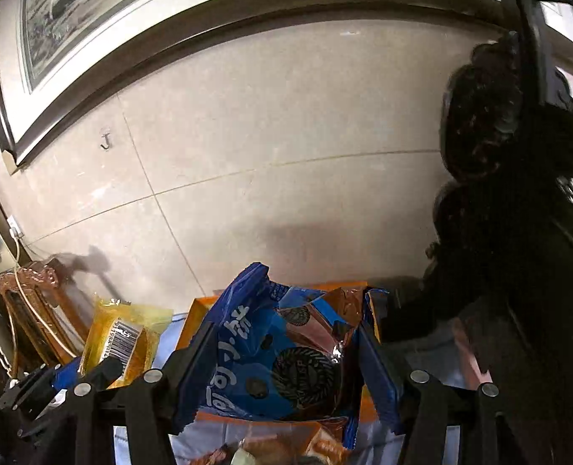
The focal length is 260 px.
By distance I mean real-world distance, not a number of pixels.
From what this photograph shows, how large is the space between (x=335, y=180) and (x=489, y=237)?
25.0 centimetres

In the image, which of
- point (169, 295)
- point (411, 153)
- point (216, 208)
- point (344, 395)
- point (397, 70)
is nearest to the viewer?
point (344, 395)

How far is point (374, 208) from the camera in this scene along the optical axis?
388mm

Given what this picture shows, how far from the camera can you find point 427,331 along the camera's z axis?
0.403m

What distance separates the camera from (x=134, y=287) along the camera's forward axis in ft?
1.794

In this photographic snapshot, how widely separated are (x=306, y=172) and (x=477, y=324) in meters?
0.380

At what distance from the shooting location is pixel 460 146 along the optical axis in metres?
0.237

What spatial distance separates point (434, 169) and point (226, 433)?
0.547 m

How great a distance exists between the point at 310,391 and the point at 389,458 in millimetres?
333

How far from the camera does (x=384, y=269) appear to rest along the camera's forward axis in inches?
17.72

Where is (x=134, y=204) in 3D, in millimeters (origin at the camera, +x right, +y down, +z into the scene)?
(-281, -58, 422)

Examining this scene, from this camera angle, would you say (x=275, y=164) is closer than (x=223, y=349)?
No

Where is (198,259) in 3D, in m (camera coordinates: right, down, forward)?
(-0.170, 0.050, 0.477)

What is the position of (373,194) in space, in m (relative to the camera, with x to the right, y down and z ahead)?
(0.132, -0.059, 0.377)

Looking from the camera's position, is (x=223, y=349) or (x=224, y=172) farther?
(x=224, y=172)

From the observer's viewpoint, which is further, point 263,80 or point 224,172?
point 224,172

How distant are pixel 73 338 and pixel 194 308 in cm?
51.2

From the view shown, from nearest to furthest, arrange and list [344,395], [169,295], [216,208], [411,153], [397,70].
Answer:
[344,395] → [397,70] → [411,153] → [216,208] → [169,295]

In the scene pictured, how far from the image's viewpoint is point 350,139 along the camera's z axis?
33.6cm

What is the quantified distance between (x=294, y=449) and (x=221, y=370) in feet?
1.076

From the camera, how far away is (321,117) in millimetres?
324

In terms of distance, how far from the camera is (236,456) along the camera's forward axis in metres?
0.273

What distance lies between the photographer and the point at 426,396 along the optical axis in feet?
0.189
